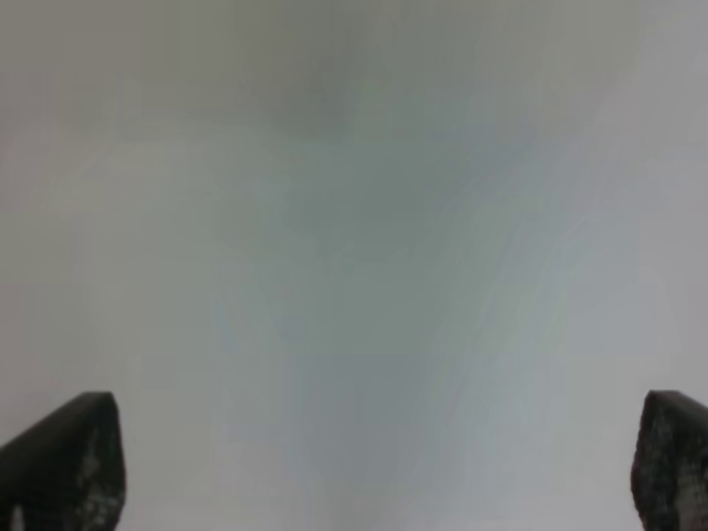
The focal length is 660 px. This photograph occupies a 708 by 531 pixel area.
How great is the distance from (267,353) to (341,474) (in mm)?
69

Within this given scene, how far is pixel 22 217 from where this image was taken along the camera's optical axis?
0.286 meters

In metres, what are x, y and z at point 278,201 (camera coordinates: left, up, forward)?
(0.031, 0.029, 0.284)

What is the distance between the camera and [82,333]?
0.299 m

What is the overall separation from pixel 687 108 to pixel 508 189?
0.255ft

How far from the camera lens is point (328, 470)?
316 mm

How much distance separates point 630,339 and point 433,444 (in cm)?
10.0

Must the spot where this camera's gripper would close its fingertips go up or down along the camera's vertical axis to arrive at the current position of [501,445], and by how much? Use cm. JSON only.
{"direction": "down", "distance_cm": 5.1}

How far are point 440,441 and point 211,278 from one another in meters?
0.129

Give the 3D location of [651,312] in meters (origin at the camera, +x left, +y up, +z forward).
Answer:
(-0.131, -0.019, 0.295)

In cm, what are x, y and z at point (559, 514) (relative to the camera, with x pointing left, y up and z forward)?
(-9.9, -11.7, 32.0)

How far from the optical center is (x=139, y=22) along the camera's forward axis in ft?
0.872

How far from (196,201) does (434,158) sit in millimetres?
102

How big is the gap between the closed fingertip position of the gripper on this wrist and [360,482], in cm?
20.9

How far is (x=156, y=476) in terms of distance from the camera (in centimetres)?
31.7

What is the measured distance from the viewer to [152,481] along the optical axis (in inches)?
12.51

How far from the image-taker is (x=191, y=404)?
307 millimetres

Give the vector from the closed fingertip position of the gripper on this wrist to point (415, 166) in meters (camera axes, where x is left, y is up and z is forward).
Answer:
(-0.022, 0.074, 0.160)

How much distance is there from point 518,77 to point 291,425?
0.181 meters

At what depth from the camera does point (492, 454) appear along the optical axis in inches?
12.30

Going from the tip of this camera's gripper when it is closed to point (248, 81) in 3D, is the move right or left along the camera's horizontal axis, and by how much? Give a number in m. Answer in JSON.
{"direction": "left", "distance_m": 0.046}

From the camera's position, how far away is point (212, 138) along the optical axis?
0.277 meters
